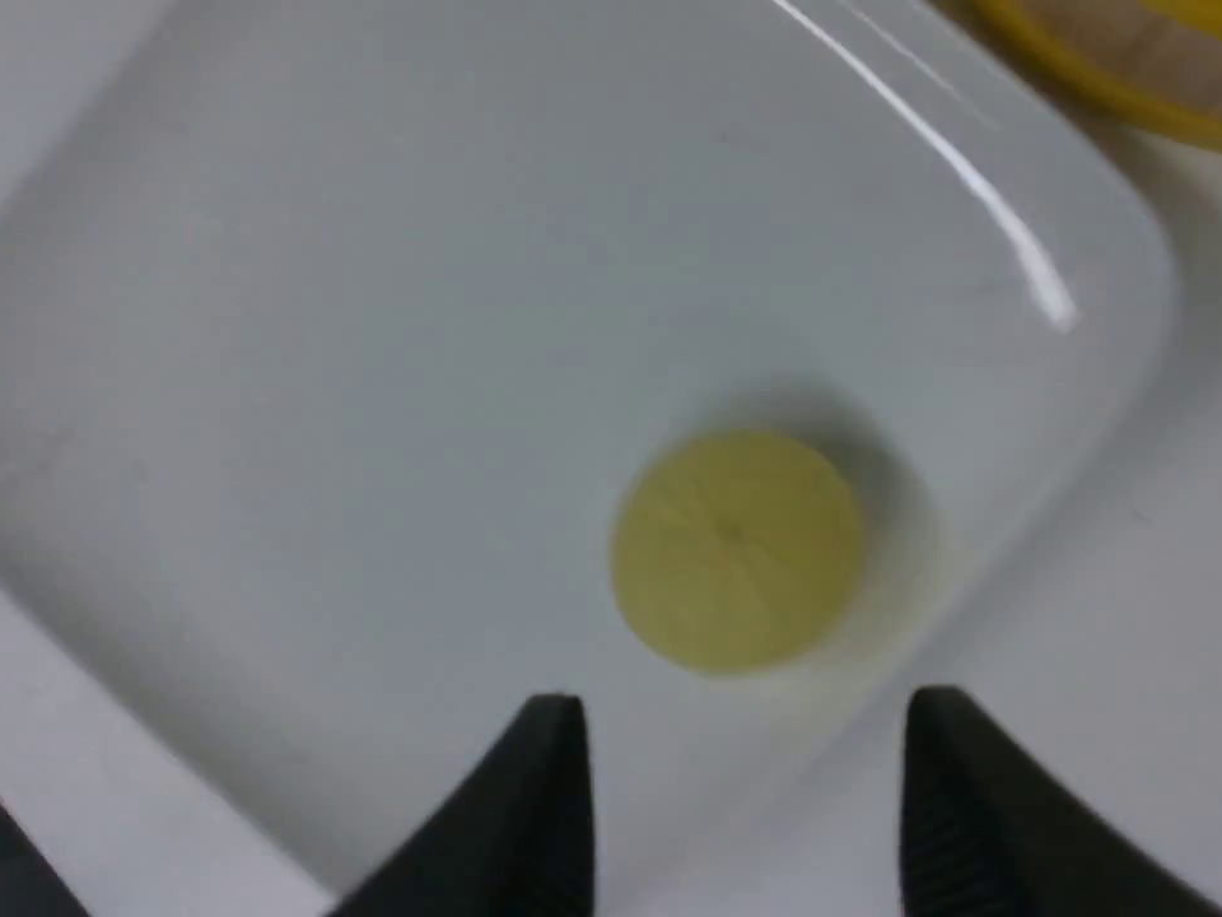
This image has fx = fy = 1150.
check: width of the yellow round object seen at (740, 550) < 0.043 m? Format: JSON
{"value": false}
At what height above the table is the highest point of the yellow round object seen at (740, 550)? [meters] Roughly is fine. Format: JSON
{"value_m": 0.04}
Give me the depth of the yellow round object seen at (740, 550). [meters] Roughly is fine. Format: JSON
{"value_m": 0.25}
